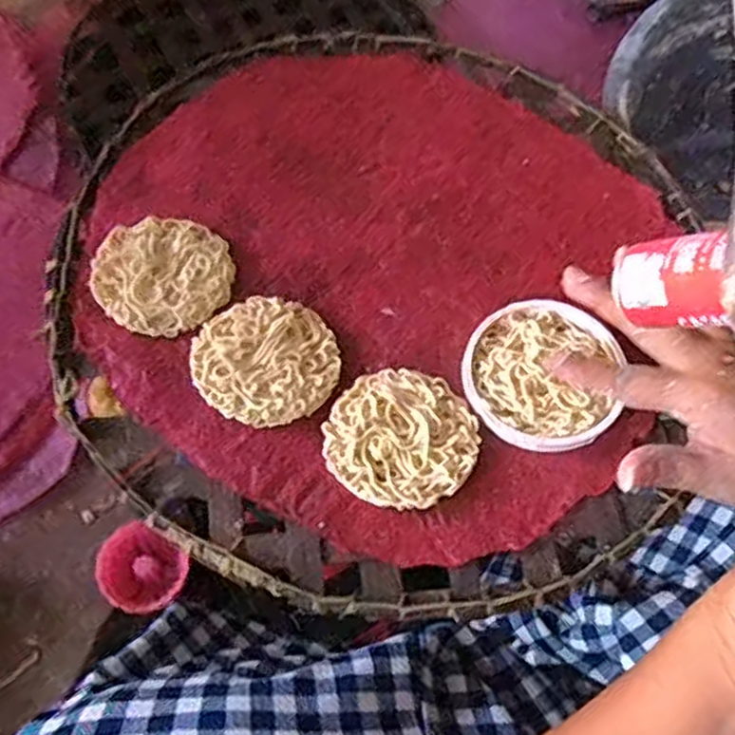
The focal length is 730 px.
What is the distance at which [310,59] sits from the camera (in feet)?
1.617

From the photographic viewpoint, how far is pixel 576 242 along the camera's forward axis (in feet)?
1.466

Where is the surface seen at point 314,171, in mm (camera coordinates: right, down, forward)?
(-33, -123, 457)

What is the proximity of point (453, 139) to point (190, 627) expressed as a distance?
0.357 metres

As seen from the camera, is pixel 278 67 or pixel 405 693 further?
pixel 278 67

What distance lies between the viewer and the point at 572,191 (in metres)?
0.464

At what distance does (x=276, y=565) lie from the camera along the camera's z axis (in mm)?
351

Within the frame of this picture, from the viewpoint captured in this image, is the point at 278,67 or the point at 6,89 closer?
the point at 278,67

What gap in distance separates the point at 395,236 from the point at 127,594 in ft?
1.022

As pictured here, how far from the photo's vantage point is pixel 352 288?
16.98 inches

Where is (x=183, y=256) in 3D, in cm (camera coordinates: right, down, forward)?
(-10.5, -6.3, 41.9)

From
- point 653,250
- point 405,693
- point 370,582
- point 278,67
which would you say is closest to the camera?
point 653,250

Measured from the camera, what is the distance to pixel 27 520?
559mm

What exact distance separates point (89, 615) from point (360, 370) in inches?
12.04

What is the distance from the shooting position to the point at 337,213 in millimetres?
449

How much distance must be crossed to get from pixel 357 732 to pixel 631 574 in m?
0.213

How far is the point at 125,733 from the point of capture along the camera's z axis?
33.9cm

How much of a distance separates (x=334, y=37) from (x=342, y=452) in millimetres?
300

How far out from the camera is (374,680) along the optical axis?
1.261 ft

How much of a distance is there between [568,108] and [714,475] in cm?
28.0

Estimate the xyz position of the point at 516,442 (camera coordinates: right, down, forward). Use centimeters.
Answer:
(7.8, 3.9, 38.5)

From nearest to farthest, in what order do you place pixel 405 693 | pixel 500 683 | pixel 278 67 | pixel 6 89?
pixel 405 693 → pixel 500 683 → pixel 278 67 → pixel 6 89

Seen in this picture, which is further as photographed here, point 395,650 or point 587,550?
point 395,650
